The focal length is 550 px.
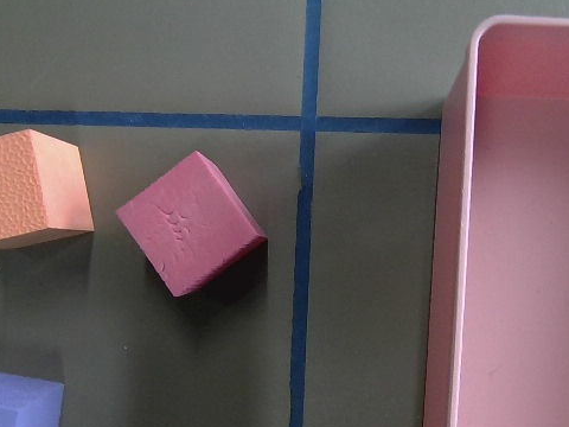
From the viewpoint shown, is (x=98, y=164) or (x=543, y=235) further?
(x=98, y=164)

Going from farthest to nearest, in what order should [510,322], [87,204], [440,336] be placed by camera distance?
[87,204], [510,322], [440,336]

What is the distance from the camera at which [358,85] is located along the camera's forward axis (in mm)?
369

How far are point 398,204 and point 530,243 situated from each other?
3.42 inches

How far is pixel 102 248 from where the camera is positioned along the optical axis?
1.238 feet

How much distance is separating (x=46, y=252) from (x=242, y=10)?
215mm

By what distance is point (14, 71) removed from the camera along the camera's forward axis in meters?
0.388

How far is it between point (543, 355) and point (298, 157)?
20.4 cm

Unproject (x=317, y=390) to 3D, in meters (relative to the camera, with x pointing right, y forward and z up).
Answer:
(0.022, 0.362, -0.118)

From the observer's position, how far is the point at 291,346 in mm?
365

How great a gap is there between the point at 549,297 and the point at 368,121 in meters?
0.163

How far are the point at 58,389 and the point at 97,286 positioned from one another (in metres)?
0.075

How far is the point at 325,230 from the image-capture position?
366mm

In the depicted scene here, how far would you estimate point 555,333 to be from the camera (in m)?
0.350

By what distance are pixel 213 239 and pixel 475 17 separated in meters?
0.226

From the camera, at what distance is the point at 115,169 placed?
1.244 ft

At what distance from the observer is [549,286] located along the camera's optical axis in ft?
1.153

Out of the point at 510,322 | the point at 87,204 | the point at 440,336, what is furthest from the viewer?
the point at 87,204

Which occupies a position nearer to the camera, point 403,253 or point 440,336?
point 440,336

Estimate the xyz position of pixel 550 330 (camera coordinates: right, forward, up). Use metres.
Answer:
(0.170, 0.350, -0.075)

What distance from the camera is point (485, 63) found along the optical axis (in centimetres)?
31.1

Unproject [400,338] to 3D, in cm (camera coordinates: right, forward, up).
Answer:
(7.6, 36.0, -8.3)
